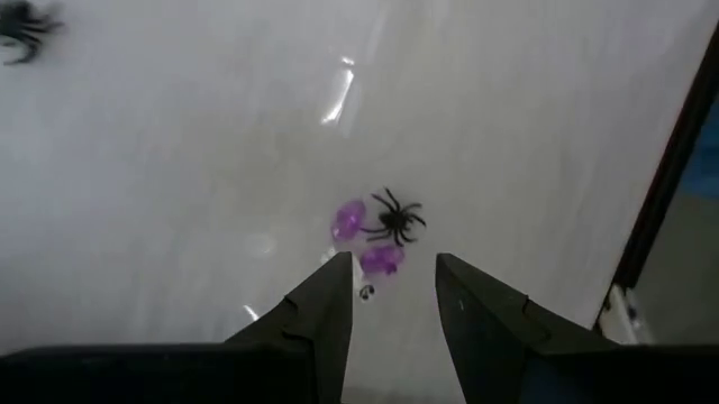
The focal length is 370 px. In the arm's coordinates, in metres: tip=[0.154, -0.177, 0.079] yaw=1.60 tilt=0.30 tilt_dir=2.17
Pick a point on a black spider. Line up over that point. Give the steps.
Black spider: at (396, 219)
Spot straight below the gripper: (342, 213)
Error right in the picture: about 0.029 m
Error up in the picture: about -0.005 m
Picture right, in the arm's axes = (cos(yaw), sin(yaw)) = (cos(1.60), sin(1.60)) = (-0.029, 1.000)
Picture up, in the arm's axes = (-sin(yaw), cos(yaw)) = (-1.000, -0.029)
Move = error right * picture right + error up * picture up = 0.029 * (-0.029, 1.000) + (-0.005) * (-1.000, -0.029) = (0.004, 0.029) m
Target = tip + move = (0.154, -0.177) + (0.004, 0.029) = (0.158, -0.148) m
Length of the move = sqrt(0.004^2 + 0.029^2) = 0.029 m
Lined up to begin with (within 0.02 m)? 0.029 >= 0.02, so no
